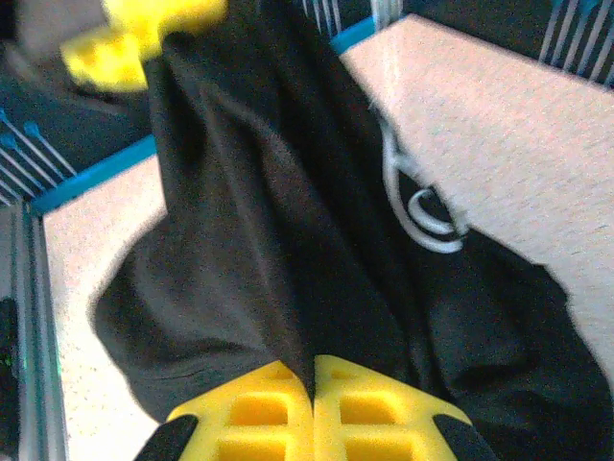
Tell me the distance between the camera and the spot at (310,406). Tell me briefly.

The depth is 0.066 m.

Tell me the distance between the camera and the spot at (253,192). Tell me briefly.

The depth is 0.094 m.

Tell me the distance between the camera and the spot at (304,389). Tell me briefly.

The depth is 0.072 m.

